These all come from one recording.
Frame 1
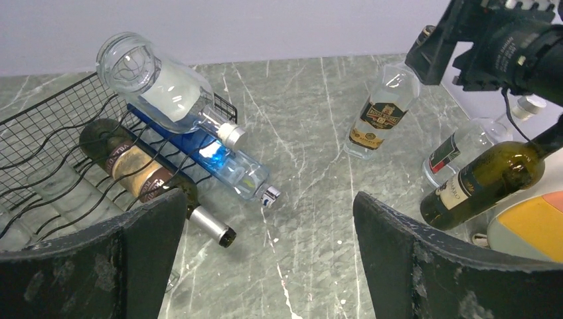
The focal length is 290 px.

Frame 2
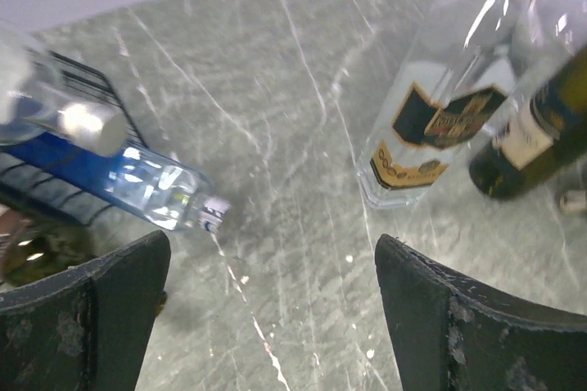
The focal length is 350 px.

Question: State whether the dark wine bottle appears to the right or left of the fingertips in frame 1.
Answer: right

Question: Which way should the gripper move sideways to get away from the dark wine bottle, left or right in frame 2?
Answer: left

